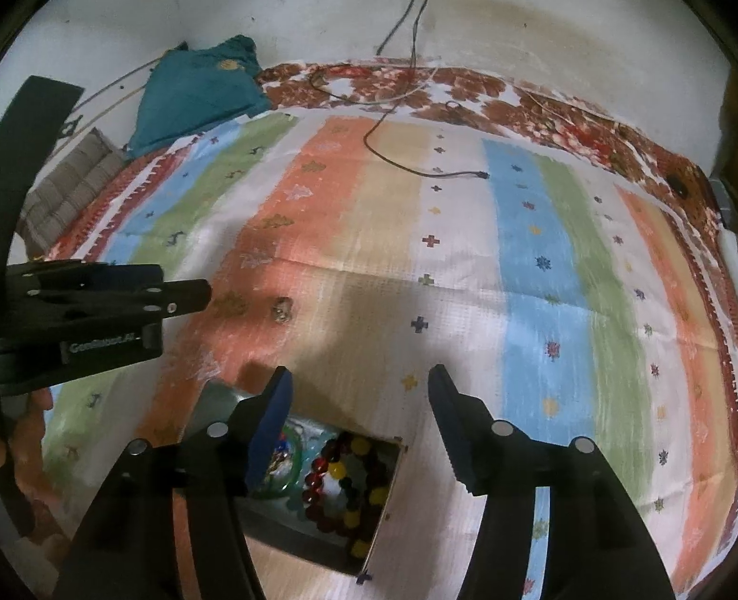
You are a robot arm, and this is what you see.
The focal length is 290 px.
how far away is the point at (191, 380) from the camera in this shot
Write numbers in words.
Twenty-three centimetres.
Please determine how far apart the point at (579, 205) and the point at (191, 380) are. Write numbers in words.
Sixty-one centimetres.
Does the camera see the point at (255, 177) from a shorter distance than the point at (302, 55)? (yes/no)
Yes.
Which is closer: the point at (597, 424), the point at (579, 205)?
The point at (597, 424).
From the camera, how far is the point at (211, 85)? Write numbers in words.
Fifty-six centimetres.
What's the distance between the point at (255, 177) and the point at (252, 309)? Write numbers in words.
Twenty-five centimetres.
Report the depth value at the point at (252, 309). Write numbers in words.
Twenty-eight centimetres.
